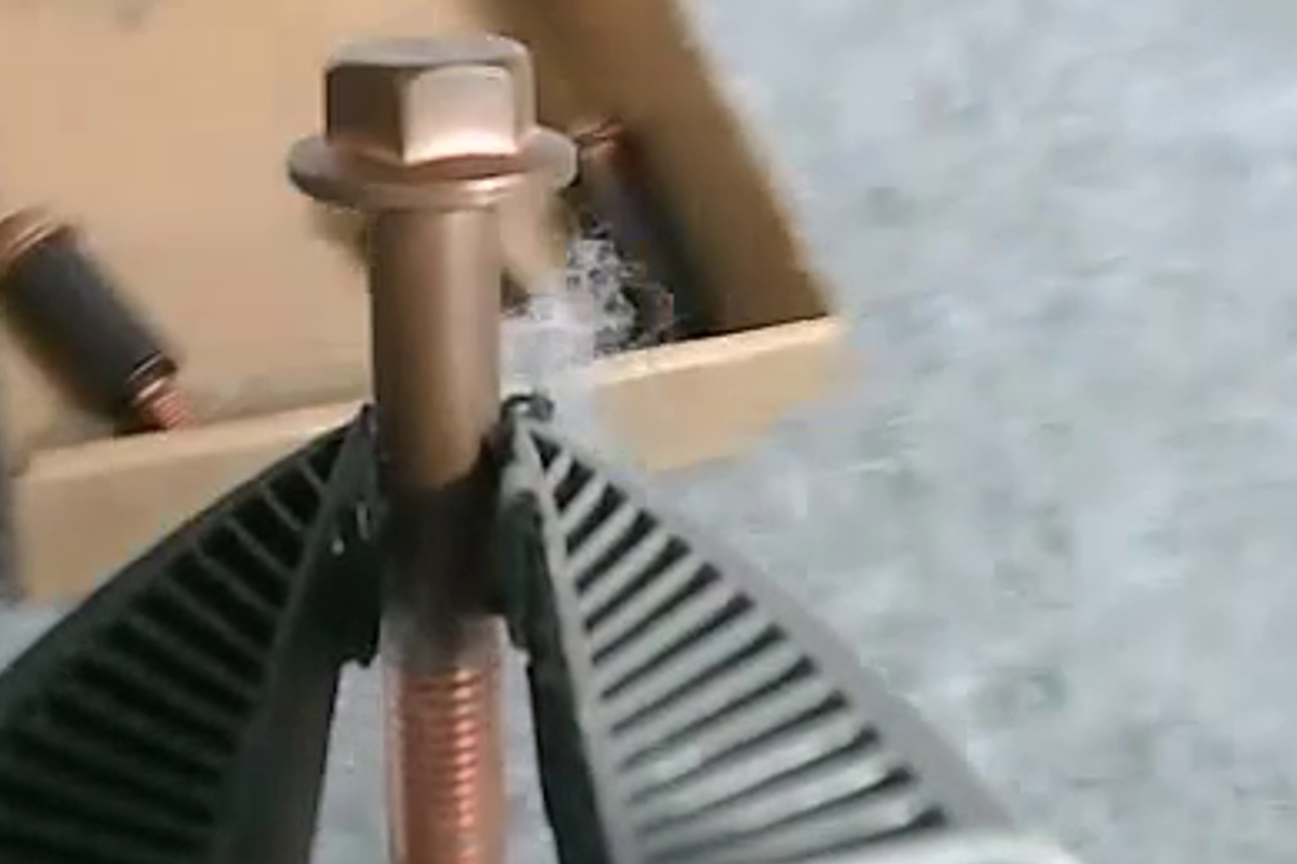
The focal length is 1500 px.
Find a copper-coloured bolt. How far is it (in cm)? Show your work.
Pixel: (61, 298)
Edge pixels: (47, 359), (122, 298)
Span in pixels = sqrt((122 - 47)^2 + (359 - 298)^2) = 97 px
Real span: about 2.0 cm
Distance = focal length * real span / span in pixels = 1500 * 2.0 / 97 = 30.9 cm
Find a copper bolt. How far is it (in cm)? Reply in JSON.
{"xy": [431, 141], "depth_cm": 10.4}
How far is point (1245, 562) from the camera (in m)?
0.34
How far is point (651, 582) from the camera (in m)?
0.10
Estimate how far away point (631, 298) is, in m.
0.33
